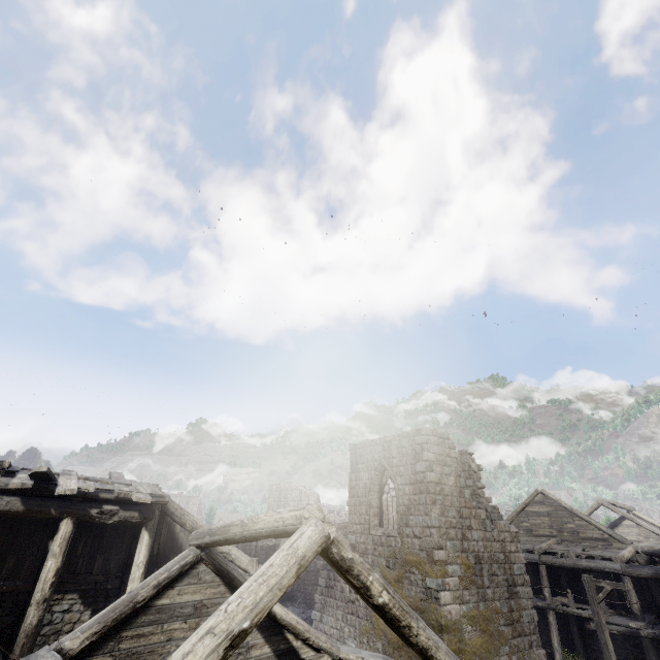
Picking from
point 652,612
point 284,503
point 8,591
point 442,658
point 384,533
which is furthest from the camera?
point 284,503

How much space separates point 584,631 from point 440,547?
49.0 feet

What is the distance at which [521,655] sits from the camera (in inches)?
523

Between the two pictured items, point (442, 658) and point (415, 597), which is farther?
point (415, 597)

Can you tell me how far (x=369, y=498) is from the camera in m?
17.0

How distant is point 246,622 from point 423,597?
41.0 feet

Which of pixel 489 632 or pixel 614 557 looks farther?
pixel 614 557

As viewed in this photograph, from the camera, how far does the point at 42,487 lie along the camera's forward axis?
951 cm

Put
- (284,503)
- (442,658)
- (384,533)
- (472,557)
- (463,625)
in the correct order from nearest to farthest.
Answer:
(442,658)
(463,625)
(472,557)
(384,533)
(284,503)

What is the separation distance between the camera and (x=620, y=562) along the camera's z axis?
17594 mm

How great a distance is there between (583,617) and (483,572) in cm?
969

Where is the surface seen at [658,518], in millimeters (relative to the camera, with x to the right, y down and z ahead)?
(78941, 45233, 79312)

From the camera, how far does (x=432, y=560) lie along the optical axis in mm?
13047

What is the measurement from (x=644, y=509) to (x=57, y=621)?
67.9 metres

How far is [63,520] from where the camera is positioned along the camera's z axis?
9680mm

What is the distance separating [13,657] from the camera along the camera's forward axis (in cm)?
813

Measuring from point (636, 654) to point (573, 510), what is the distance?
6.72m

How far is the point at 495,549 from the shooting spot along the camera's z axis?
14.9 m

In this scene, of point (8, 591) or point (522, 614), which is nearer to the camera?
point (8, 591)

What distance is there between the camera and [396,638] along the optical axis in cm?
1331

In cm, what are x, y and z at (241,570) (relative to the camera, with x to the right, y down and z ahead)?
(-372, 1016, 1393)

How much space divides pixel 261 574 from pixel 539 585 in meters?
26.5

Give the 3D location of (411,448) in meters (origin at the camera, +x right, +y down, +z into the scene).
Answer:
(3.91, 5.63, 15.73)
